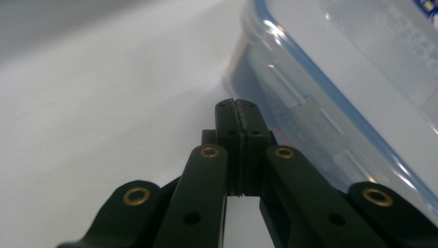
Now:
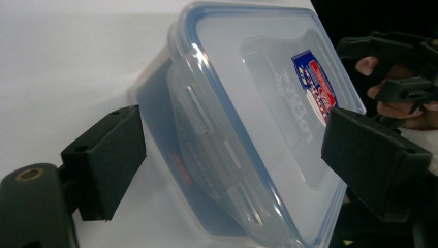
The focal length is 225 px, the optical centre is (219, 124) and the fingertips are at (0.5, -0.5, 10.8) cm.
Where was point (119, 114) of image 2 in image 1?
[226, 105]
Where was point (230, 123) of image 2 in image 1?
[322, 90]
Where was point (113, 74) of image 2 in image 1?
[207, 69]
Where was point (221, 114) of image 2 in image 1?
[310, 83]
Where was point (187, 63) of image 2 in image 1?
[264, 42]
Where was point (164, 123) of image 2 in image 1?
[261, 101]
